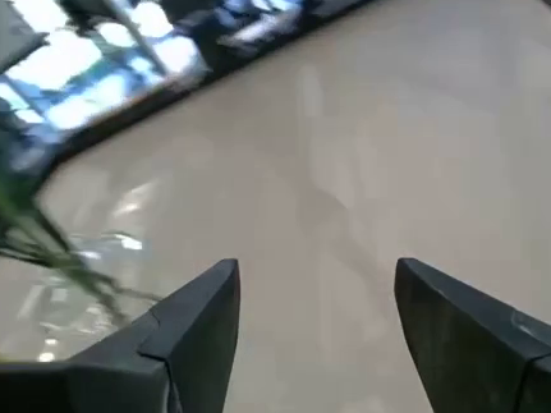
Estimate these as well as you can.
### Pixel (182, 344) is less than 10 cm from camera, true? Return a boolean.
True

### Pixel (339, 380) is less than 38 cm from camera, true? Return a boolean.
True

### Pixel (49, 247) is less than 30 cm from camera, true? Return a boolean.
True

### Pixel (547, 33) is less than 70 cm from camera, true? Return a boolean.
True

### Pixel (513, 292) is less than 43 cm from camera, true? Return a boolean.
True

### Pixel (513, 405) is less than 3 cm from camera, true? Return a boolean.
False

